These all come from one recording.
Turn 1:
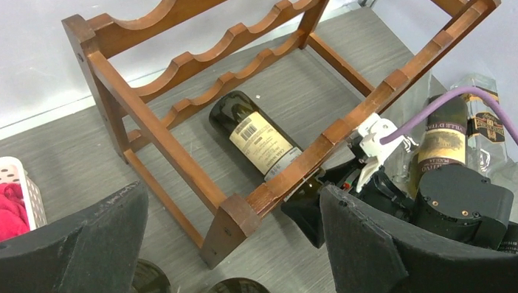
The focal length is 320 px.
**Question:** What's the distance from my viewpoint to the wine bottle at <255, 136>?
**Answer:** That's 18 inches.

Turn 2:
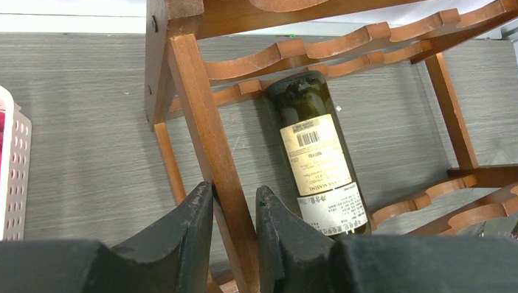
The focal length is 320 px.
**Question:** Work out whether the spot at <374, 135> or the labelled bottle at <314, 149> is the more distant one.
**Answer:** It's the spot at <374, 135>.

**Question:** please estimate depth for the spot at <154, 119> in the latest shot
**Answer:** 12 inches from the camera.

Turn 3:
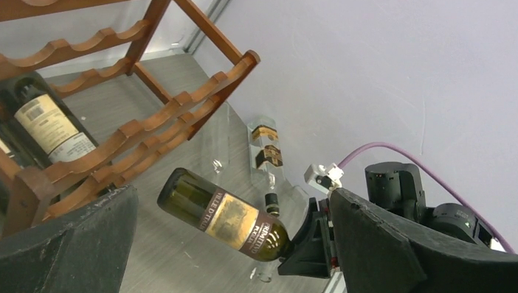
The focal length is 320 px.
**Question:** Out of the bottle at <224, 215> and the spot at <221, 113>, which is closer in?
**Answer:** The bottle at <224, 215>, I think.

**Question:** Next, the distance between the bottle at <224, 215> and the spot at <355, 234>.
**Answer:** I'd say 14 inches.

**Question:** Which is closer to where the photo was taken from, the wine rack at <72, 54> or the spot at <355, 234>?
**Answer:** That would be the spot at <355, 234>.

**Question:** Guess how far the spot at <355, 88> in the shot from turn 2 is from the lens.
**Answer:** I'd say 19 inches.

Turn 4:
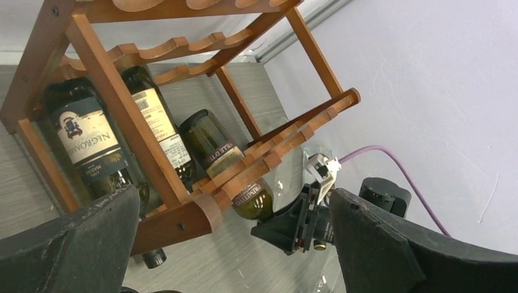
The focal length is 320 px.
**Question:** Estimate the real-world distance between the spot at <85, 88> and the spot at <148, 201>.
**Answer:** Just about 7 inches.

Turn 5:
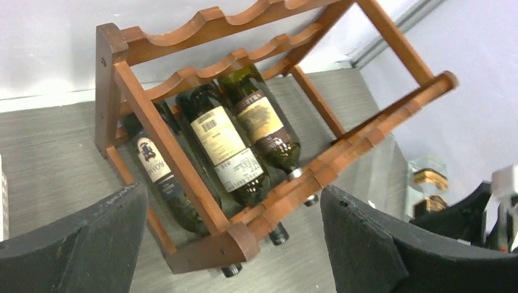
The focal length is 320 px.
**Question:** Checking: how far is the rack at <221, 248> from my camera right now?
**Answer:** It's about 11 inches away.

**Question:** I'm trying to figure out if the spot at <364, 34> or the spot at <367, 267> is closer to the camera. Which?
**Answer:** Closer: the spot at <367, 267>

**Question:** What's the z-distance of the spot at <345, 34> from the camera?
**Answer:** Estimated at 28 inches.

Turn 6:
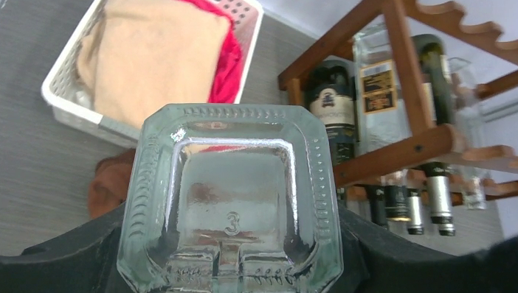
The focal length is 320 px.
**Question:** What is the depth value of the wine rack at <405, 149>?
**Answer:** 14 inches.

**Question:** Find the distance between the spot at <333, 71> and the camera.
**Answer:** Roughly 22 inches.

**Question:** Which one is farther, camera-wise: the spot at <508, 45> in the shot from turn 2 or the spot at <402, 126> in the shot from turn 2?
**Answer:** The spot at <508, 45> in the shot from turn 2 is farther.

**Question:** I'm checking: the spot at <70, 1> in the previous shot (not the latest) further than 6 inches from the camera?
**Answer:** Yes

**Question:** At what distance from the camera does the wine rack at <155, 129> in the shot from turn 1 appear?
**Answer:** The wine rack at <155, 129> in the shot from turn 1 sits about 10 inches away.

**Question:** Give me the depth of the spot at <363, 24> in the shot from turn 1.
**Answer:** I'd say 29 inches.

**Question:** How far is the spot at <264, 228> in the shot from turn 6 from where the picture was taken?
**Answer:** Somewhere near 3 inches.

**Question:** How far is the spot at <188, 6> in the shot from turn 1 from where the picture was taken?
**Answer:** Somewhere near 13 inches.

